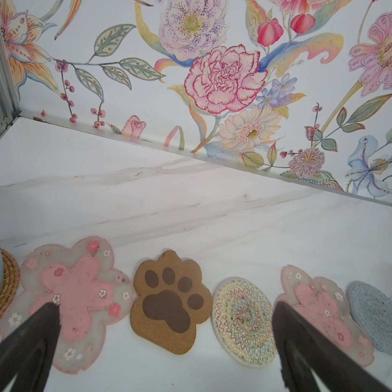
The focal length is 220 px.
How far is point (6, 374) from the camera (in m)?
0.064
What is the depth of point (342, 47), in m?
0.399
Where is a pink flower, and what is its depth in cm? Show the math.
Position in the image: (76, 298)
Edge pixels: (20, 269), (113, 323)
Size in the image = sqrt((113 - 20)^2 + (323 - 269)^2) = 108 px
Actual size: about 13.9 cm
Distance from the camera = focal length * actual size / size in the image = 220 * 13.9 / 108 = 28.3 cm
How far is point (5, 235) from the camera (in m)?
0.314
